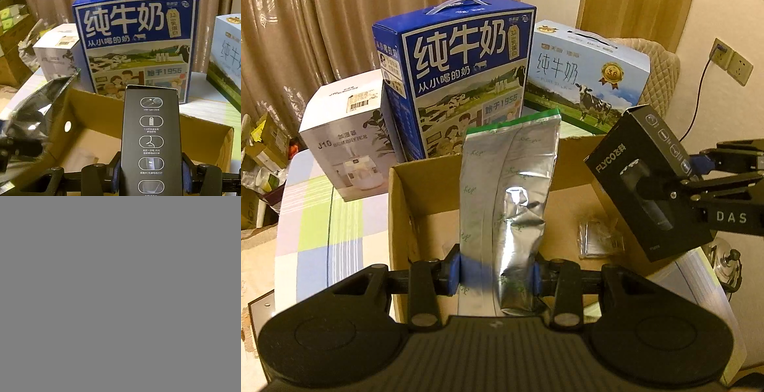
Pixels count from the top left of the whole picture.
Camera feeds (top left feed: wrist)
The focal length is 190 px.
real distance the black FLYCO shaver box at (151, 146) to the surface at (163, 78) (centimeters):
31.8
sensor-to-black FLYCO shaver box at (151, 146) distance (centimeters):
11.5
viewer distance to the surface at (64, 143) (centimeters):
42.1
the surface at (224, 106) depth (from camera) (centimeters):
44.8
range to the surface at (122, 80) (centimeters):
41.9
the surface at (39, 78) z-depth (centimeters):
65.2
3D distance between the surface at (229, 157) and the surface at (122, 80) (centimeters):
26.9
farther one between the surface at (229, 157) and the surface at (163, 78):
surface at (163, 78)
